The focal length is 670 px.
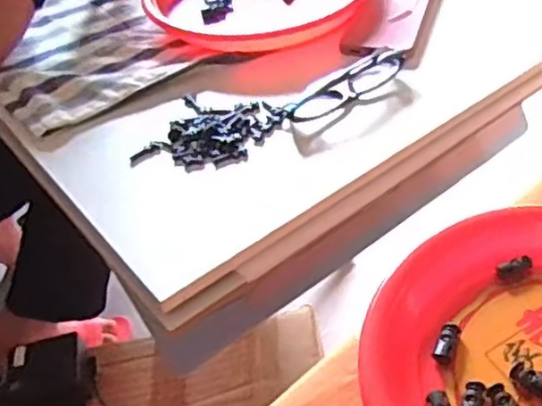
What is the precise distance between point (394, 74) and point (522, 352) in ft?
1.019

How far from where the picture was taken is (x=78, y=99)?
0.672m

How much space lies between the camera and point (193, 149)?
596 mm

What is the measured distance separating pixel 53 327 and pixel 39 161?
44.5 cm

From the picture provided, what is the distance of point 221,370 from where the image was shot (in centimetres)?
81.5

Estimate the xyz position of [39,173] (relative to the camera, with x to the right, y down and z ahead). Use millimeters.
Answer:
(-197, -27, 631)

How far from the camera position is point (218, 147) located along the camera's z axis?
594 mm

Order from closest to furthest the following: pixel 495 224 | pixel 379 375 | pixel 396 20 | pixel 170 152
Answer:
pixel 379 375
pixel 495 224
pixel 170 152
pixel 396 20

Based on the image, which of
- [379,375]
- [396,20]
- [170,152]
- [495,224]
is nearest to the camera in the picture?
[379,375]

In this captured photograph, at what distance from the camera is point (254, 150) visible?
58.9cm

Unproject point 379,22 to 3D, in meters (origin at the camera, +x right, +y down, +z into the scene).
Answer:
(0.115, -0.191, 0.694)

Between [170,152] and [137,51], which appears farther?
[137,51]

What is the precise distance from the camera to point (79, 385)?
2.687 feet

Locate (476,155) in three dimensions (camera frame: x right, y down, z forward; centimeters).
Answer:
(23.7, -5.5, 74.4)

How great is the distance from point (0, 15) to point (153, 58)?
0.157 m

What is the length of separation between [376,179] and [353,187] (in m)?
0.024

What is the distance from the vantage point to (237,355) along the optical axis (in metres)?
0.822

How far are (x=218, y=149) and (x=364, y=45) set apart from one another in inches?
7.79

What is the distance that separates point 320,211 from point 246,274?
78 mm

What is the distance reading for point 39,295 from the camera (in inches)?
38.40

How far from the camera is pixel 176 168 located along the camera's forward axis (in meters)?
0.585

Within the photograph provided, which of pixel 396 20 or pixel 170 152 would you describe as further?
pixel 396 20
